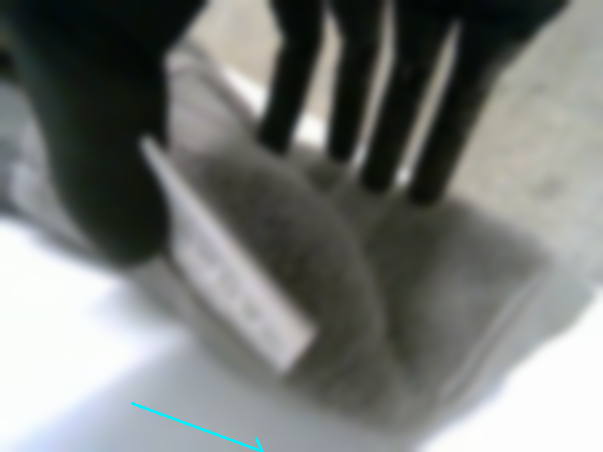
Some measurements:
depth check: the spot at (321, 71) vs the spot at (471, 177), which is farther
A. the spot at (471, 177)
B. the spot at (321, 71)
B
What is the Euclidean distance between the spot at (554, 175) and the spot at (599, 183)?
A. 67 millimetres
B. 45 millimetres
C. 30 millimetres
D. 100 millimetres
B
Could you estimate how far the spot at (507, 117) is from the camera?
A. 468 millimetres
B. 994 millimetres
A
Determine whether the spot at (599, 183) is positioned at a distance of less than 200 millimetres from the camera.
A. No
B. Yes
A
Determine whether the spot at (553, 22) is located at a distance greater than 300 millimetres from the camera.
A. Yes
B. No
A
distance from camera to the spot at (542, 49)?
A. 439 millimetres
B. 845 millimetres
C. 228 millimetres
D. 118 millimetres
A
